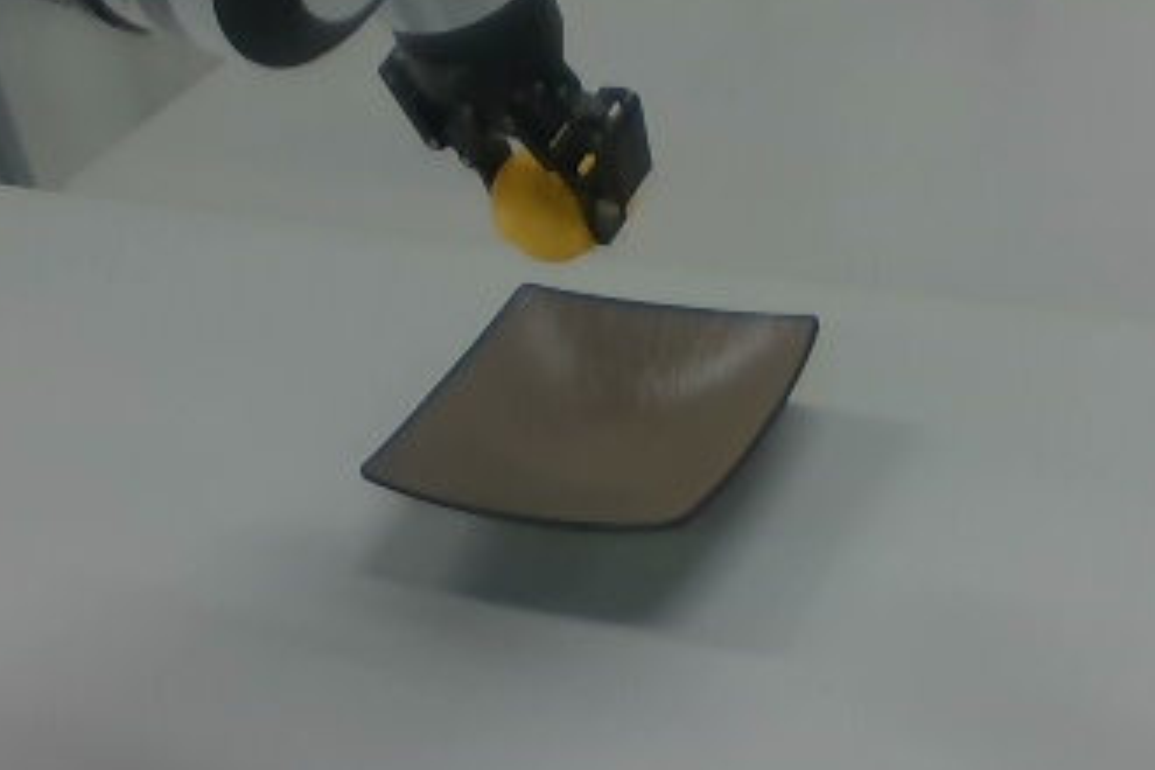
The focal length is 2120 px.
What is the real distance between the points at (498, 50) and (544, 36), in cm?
2.6
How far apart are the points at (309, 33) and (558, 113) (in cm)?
19.4
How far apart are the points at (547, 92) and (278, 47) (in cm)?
18.9
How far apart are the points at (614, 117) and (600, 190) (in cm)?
6.3
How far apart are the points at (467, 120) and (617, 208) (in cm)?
8.8
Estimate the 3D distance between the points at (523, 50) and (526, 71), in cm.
1.2
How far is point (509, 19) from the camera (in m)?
0.937
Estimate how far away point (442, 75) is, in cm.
95.8
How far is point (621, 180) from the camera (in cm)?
100.2
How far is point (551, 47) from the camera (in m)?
0.967
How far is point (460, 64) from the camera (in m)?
0.948
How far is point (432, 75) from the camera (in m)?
0.960
